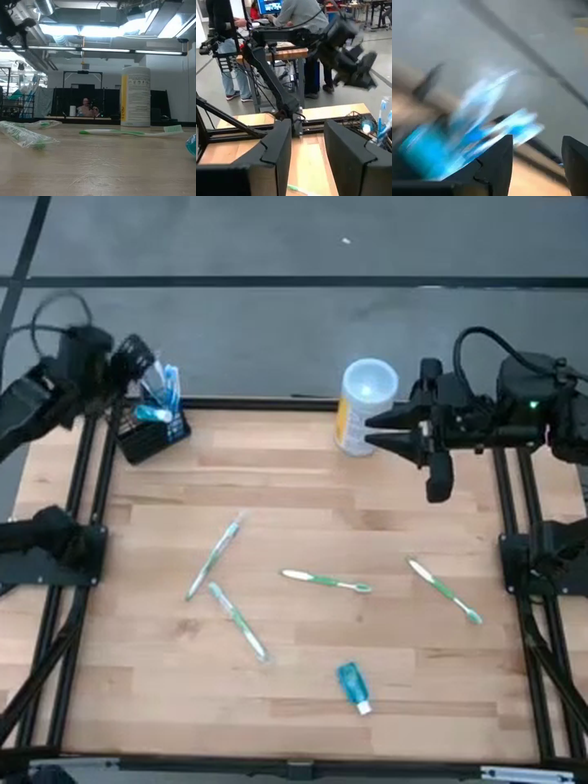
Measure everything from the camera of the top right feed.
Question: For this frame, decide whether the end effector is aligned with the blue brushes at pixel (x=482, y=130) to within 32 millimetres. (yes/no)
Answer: No.

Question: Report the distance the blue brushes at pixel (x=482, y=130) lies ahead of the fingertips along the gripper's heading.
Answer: That'd be 12.6 centimetres.

